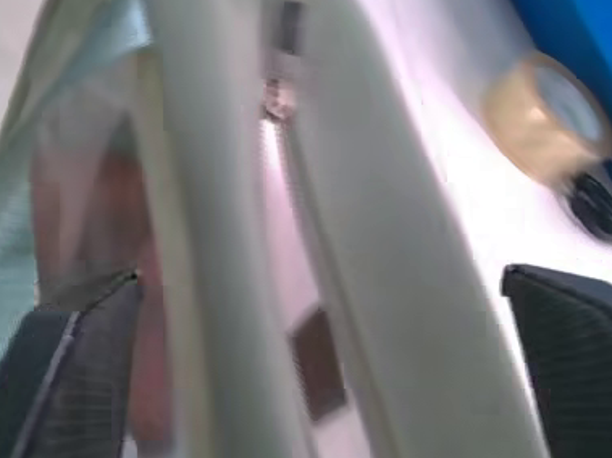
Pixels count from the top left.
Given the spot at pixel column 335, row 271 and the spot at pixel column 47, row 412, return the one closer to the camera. The closer one is the spot at pixel column 47, row 412.
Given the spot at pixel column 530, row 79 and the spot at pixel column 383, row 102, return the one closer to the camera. The closer one is the spot at pixel column 383, row 102.
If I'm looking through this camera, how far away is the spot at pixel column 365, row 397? The camera is 12.7 centimeters from the spot at pixel column 365, row 397.
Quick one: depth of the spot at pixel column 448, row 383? 12.2 centimeters from the camera.
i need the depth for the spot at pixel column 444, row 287 12.8 centimeters.
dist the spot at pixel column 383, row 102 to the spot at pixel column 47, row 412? Somewhere around 9.7 centimeters.
